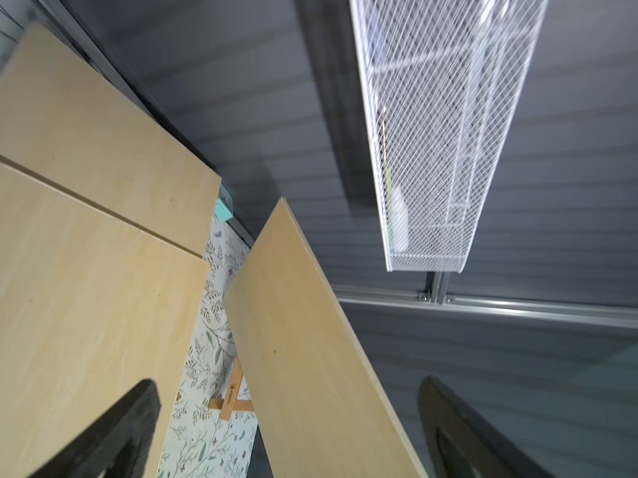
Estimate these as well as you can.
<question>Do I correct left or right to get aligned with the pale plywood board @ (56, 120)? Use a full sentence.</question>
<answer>To bring the tool in line with the pale plywood board @ (56, 120), nudge it left.</answer>
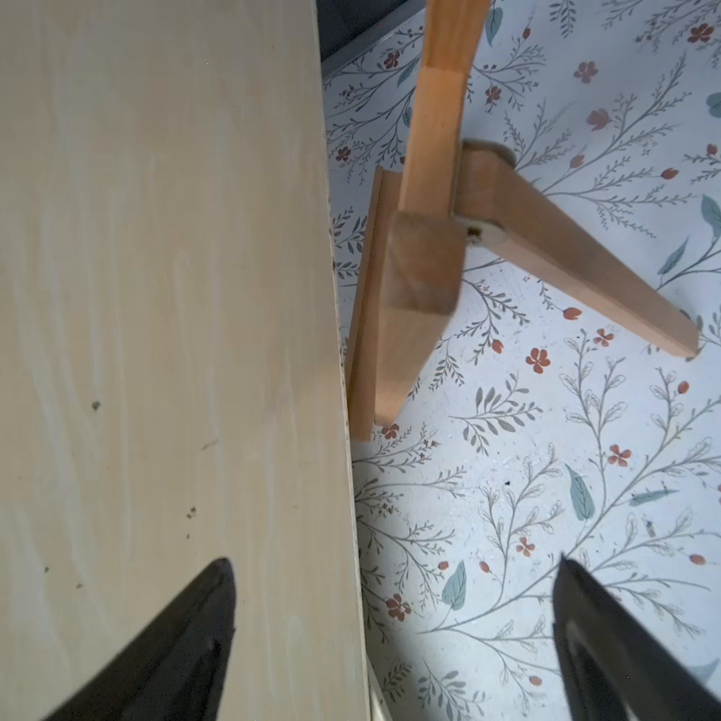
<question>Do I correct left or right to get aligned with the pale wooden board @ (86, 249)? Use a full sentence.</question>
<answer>To bring the tool in line with the pale wooden board @ (86, 249), nudge it left.</answer>
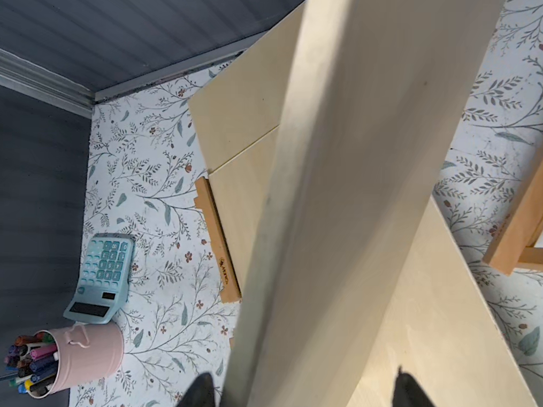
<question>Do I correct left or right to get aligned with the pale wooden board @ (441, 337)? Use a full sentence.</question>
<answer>To bring the tool in line with the pale wooden board @ (441, 337), nudge it right.</answer>
